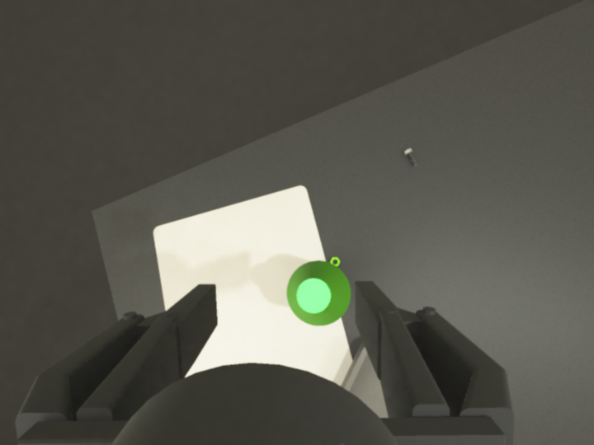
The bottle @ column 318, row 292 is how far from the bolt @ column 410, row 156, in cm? Best guess: 30.7 centimetres.
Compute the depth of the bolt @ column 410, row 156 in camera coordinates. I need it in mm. Estimated at 487 millimetres.
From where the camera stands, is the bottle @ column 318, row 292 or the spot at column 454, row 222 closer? Closer: the bottle @ column 318, row 292
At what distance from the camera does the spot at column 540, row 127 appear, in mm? The depth is 476 millimetres.
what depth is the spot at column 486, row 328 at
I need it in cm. I'd estimate 43.8 centimetres.
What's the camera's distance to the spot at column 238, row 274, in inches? Its depth is about 19.7 inches.
